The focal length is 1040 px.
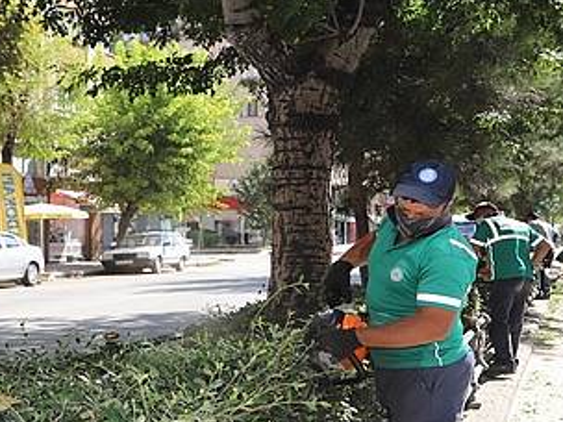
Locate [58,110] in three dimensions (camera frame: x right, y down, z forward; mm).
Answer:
(-7077, -3200, 32810)

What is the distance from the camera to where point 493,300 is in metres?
10.2

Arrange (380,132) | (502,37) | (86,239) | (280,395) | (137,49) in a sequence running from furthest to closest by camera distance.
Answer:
1. (86,239)
2. (137,49)
3. (380,132)
4. (502,37)
5. (280,395)

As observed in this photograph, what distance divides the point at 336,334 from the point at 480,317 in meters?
5.40

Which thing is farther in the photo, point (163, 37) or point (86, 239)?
point (86, 239)

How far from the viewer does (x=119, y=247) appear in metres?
36.2

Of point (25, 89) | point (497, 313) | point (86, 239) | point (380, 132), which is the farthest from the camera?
point (86, 239)

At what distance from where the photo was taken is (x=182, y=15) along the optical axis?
31.6 ft

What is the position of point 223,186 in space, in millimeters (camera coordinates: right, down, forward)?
(-4329, -1847, 76943)

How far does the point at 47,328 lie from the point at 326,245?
32.6ft

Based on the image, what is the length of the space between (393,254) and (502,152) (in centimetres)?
1415

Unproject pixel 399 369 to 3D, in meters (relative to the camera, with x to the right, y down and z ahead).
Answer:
(0.47, 0.64, 4.19)

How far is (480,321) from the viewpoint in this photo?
9.10 metres

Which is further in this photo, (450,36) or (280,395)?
(450,36)

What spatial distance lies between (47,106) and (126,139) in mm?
4514

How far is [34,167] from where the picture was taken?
44.0m

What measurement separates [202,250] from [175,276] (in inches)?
1233

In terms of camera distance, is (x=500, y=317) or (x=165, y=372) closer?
(x=165, y=372)

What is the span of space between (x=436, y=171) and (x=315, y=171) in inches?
130

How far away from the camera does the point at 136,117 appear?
36506 millimetres

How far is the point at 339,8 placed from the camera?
7.82 m

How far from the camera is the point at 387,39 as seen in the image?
12873mm

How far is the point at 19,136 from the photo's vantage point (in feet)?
105
